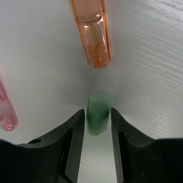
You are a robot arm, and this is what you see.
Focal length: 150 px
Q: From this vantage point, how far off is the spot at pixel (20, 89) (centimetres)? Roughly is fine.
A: 18 centimetres, roughly.
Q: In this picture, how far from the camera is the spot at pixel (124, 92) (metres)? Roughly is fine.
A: Roughly 0.15 metres from the viewpoint.
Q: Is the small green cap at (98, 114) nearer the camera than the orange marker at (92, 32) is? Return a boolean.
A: false
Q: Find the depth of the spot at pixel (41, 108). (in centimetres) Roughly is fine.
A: Maybe 18 centimetres.
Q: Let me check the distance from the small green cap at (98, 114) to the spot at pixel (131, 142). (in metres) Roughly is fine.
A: Just about 0.09 metres.
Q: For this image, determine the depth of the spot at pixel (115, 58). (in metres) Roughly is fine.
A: I'd say 0.14 metres.
